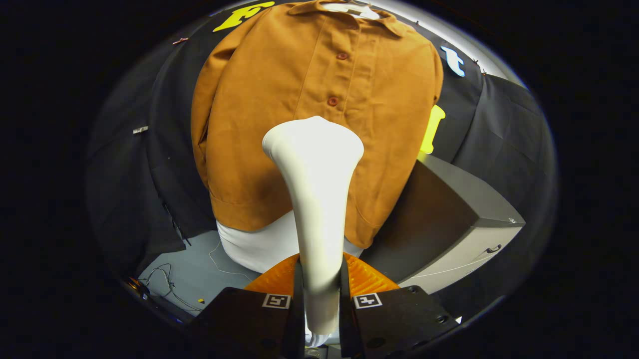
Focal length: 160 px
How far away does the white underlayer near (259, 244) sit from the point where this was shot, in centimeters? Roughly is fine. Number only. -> 32
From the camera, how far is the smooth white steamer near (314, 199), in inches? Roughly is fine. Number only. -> 4
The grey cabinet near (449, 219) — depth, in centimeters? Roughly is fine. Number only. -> 15
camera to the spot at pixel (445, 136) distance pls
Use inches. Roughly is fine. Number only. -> 27
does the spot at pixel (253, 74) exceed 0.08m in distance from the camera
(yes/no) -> yes
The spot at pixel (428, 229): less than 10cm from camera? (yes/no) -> no
